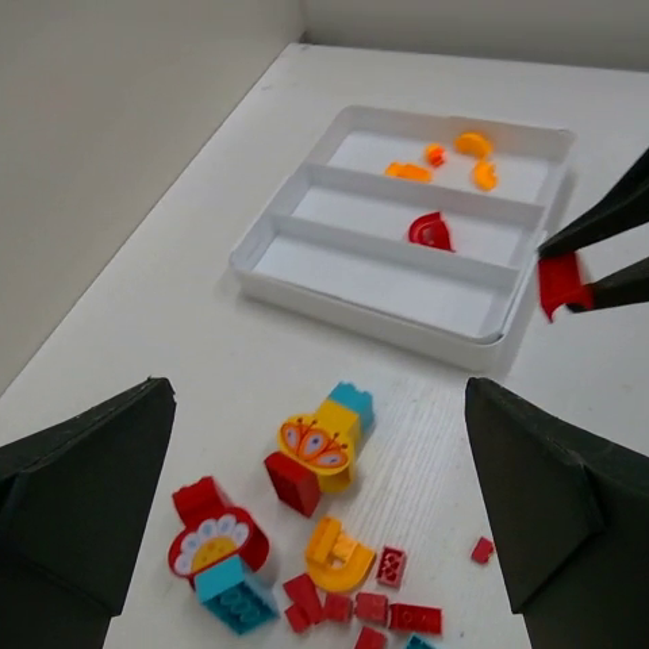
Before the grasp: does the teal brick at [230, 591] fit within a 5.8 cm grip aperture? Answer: Yes
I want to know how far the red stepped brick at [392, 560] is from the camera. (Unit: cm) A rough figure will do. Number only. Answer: 37
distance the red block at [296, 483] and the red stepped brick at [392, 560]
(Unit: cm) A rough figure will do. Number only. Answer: 9
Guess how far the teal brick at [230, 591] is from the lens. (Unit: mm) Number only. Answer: 335
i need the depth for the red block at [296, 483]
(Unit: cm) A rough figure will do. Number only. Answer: 36
